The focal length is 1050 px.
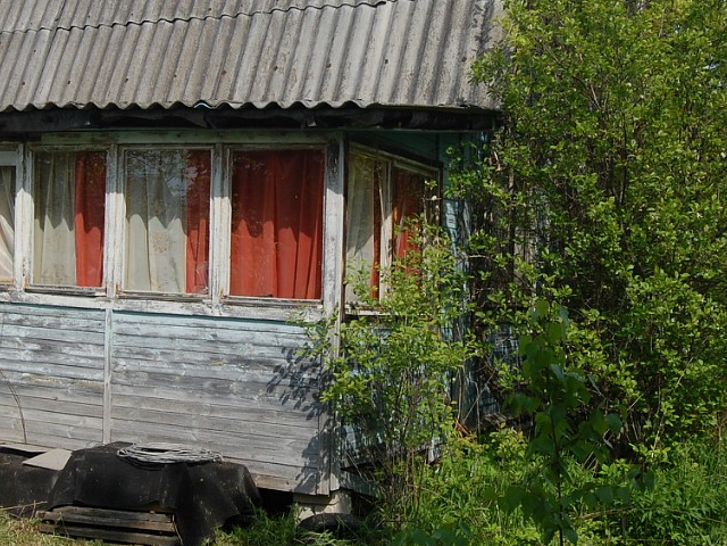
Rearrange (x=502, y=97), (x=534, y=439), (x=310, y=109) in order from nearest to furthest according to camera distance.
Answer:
(x=534, y=439), (x=310, y=109), (x=502, y=97)

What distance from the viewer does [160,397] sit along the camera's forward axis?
25.6 feet

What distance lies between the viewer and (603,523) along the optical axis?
7.26 meters

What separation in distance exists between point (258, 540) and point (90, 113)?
330 centimetres

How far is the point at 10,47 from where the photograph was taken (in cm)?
1117

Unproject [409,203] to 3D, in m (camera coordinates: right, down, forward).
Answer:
(0.37, -0.57, 8.55)

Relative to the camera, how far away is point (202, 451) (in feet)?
24.8

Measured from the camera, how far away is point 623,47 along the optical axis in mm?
7481

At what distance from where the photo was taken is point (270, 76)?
31.3ft

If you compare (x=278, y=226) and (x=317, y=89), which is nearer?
(x=278, y=226)

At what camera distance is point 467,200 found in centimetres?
851

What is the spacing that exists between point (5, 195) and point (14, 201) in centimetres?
13

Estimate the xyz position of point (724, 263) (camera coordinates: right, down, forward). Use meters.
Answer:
(2.54, -0.07, 7.56)

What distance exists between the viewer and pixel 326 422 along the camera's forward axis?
23.9ft

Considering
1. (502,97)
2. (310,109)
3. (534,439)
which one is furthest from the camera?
(502,97)

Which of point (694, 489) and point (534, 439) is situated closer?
point (534, 439)

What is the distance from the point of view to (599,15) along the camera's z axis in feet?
24.7

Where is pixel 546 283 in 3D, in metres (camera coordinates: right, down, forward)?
(1.32, 0.08, 7.64)

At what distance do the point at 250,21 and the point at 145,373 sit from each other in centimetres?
395

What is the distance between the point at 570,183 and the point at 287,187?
6.88 feet

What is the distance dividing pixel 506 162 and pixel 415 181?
1.02 meters

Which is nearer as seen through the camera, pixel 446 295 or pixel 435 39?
pixel 446 295

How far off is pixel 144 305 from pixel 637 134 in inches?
152
